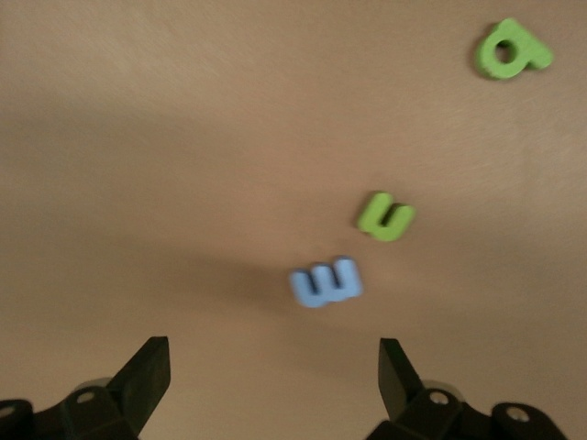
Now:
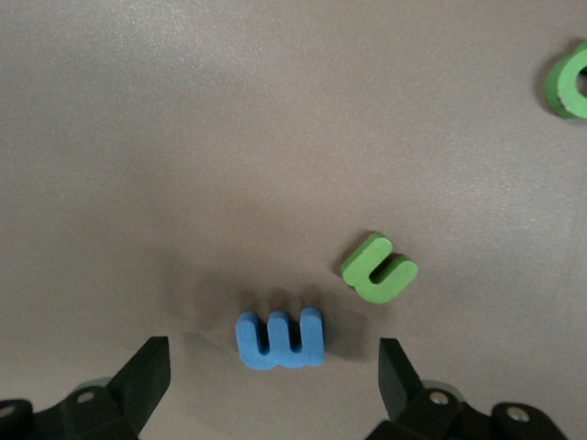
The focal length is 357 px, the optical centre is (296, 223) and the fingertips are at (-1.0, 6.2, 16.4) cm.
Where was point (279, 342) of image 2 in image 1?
[325, 284]
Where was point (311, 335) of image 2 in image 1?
[348, 274]
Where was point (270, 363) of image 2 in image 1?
[322, 301]
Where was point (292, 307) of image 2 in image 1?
[328, 257]
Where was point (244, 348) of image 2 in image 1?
[299, 294]
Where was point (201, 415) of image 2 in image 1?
[277, 351]
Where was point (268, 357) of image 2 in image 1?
[319, 296]
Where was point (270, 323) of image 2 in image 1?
[314, 271]
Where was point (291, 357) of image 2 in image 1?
[337, 293]
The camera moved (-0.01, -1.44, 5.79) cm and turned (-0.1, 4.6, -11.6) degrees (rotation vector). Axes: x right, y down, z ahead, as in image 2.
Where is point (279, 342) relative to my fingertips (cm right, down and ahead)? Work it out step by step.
In image 1: (325, 284)
Lens distortion: small
With the camera's turn undone = (325, 284) rotated by (0.1, -4.6, 11.6) degrees = (284, 285)
Disparity in y = 285 − 342 = -57 px
Pixels from centre = 285 − 223 = 62 px
Depth = (focal length × move down − pixels from centre × move ahead) ÷ disparity = (357 × (-1.44) − 62 × 5.79) ÷ (-57) = (-514.08 − 358.98) ÷ (-57) = -873.06 ÷ (-57) = 15.3 cm
Right of the camera = (x − centre x) × depth ÷ focal length = (279 − 296) × 15.3 ÷ 357 = -0.7 cm
Down from the camera = (y − centre y) × depth ÷ focal length = (342 − 223) × 15.3 ÷ 357 = 5.1 cm
Offset = (right, down, depth) − fingertips = (-0.7, 5.1, 15.3) − (-1.0, 6.2, 16.4) = (0.3, -1.1, -1.1) cm
Between the fingers? maybe
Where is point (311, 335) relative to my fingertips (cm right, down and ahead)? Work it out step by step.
In image 1: (348, 274)
Lens distortion: small
With the camera's turn undone = (348, 274) rotated by (0.1, -4.6, 11.6) degrees = (308, 279)
Disparity in y = 279 − 335 = -56 px
Pixels from centre = 279 − 223 = 56 px
Depth = (focal length × move down − pixels from centre × move ahead) ÷ disparity = (357 × (-1.44) − 56 × 5.79) ÷ (-56) = (-514.08 − 324.24) ÷ (-56) = -838.32 ÷ (-56) = 15.0 cm
Right of the camera = (x − centre x) × depth ÷ focal length = (311 − 296) × 15.0 ÷ 357 = 0.6 cm
Down from the camera = (y − centre y) × depth ÷ focal length = (335 − 223) × 15.0 ÷ 357 = 4.7 cm
Offset = (right, down, depth) − fingertips = (0.6, 4.7, 15.0) − (-1.0, 6.2, 16.4) = (1.6, -1.5, -1.4) cm
Between the fingers? maybe
